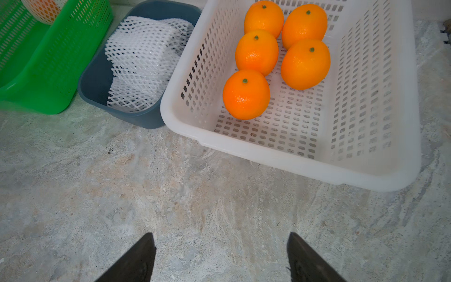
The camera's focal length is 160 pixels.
Were the bare orange at (306,64) dragged directly toward the gripper, would it drift right or left in this view? left
If a tool sits on the right side of the bare orange at (306,64) in the camera's view and pushes it sideways, will the bare orange at (306,64) move away from the gripper? no
To put the green basket at (46,54) dead centre, is aiming the camera a bit more to the right the correct fix? no
